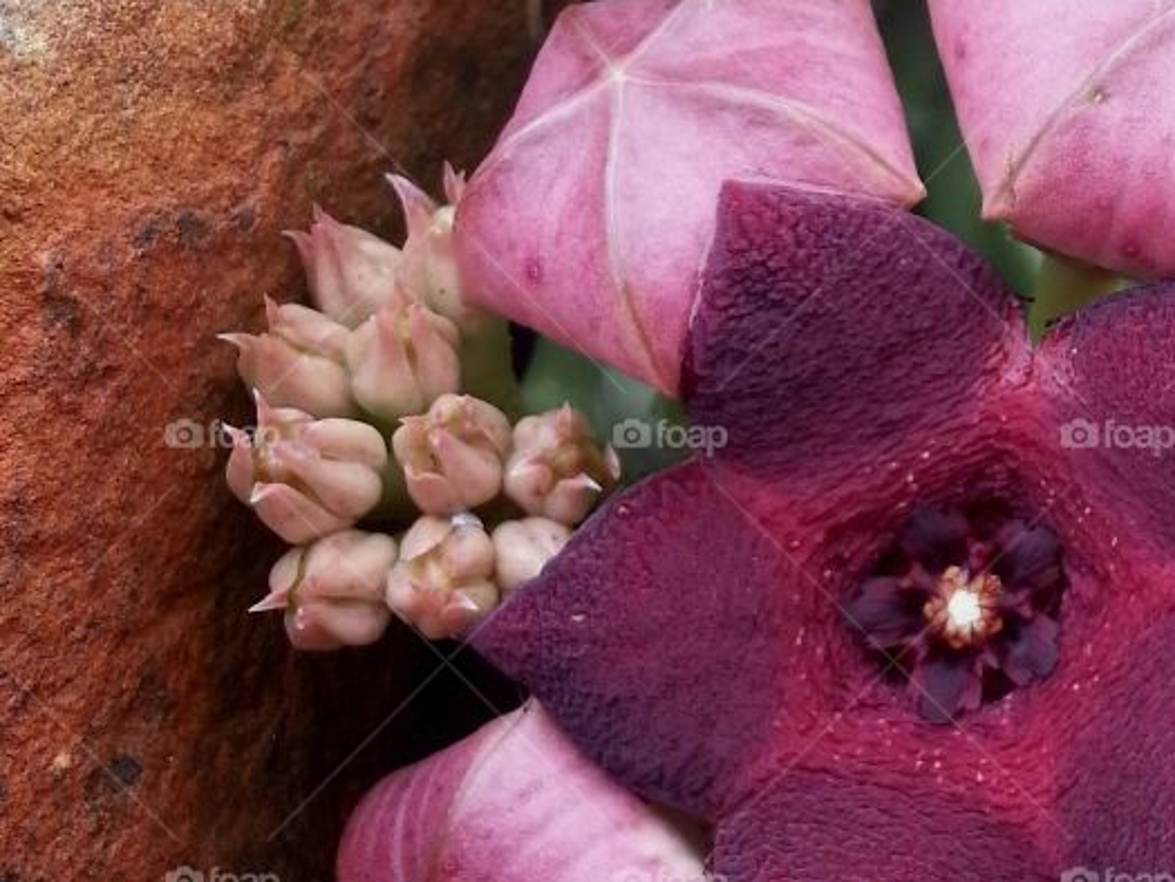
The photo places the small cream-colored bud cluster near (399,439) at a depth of 0.212 m.
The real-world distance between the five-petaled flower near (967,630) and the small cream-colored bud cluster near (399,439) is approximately 0.034 m.
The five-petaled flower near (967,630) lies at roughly 0.208 m from the camera.
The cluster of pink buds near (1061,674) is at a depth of 0.207 m.
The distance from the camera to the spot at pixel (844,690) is 0.206 m.
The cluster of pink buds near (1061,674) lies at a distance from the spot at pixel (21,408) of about 0.059 m.
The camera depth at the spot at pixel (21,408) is 0.208 m.
